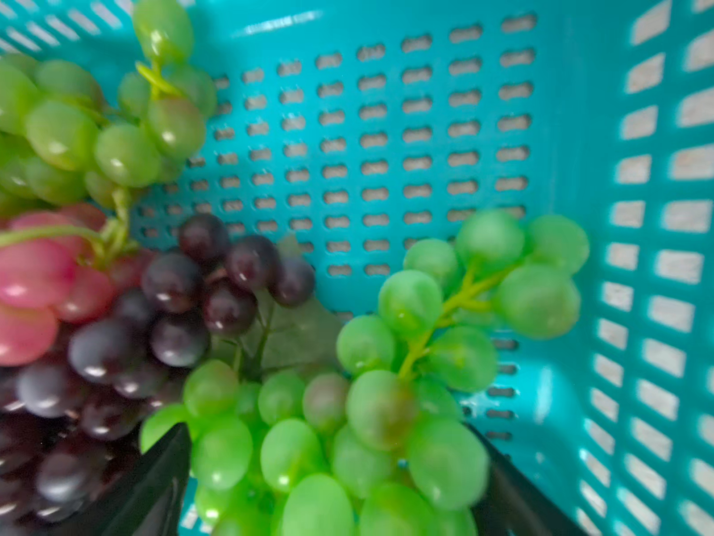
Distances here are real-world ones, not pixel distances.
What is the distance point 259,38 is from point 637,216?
0.450 ft

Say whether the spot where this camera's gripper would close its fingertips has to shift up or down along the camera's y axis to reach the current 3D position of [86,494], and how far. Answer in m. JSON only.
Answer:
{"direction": "down", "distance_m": 0.028}

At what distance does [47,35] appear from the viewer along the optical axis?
110mm

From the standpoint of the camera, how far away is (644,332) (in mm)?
93

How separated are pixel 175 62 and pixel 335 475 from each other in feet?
0.45

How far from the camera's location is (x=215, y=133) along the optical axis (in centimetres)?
12.4

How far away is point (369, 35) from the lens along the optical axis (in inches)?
4.22

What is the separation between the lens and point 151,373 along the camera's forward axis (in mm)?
100

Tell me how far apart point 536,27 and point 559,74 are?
0.02 metres

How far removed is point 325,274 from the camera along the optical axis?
0.13 metres

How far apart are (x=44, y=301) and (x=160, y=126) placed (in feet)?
0.21

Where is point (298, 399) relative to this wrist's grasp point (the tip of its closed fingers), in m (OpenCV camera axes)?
(-0.013, -0.008, 0.008)

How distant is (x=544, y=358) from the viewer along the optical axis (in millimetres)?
123

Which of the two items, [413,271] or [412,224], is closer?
[413,271]

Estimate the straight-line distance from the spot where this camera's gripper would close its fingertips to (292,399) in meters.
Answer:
0.02

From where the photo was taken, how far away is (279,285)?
10.7 cm

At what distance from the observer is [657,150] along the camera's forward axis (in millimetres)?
85

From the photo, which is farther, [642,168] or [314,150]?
[314,150]

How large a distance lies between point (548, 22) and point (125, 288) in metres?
0.17

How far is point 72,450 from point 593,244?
193 mm

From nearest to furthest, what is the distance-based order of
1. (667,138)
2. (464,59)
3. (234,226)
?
(667,138) < (464,59) < (234,226)

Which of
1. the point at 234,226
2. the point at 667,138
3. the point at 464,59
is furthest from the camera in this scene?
the point at 234,226

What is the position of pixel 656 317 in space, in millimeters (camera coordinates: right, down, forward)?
(83, 13, 91)

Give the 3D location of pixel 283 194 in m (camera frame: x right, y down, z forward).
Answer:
(-0.032, -0.029, 0.124)

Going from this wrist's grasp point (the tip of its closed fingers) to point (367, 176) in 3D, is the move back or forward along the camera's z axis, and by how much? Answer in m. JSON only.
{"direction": "forward", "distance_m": 0.023}

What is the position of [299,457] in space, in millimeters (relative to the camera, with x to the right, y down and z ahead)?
(-16, 48, 81)
